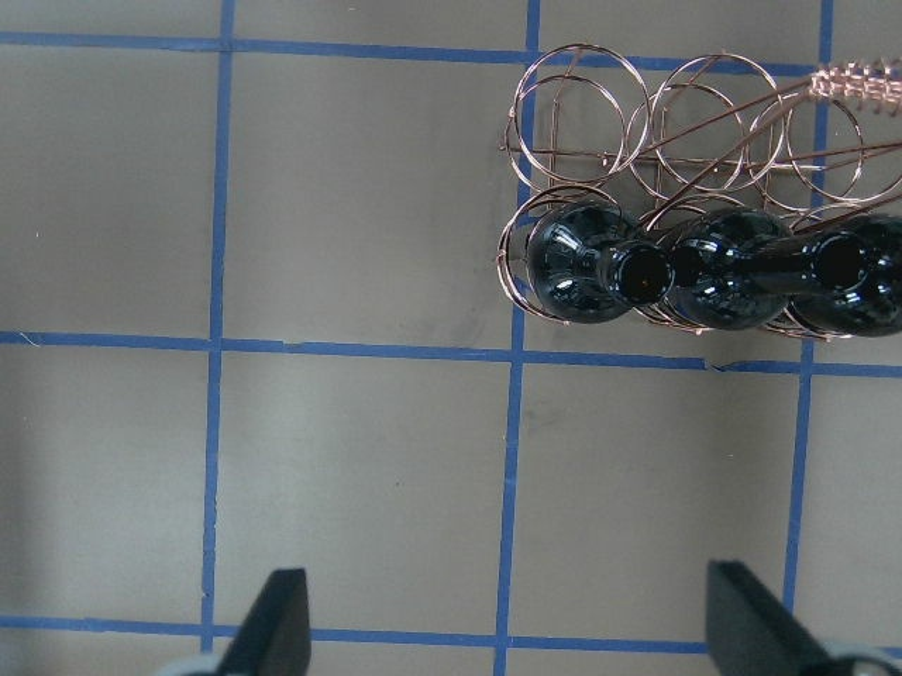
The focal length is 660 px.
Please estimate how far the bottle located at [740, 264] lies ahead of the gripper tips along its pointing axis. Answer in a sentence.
The along-axis distance from the fingertips to the bottle located at [740, 264] works out to 0.196 metres.

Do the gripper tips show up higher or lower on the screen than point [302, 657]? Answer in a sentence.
In the picture, the gripper tips appear higher than point [302, 657].

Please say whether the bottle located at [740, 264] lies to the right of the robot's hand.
Yes

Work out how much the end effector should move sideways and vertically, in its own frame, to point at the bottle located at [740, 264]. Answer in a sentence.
The in-plane displacement from the gripper axis to the bottle located at [740, 264] amounts to 0.139 metres right and 0.076 metres up.

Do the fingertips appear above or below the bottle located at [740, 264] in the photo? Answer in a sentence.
The fingertips appear below the bottle located at [740, 264] in the photo.

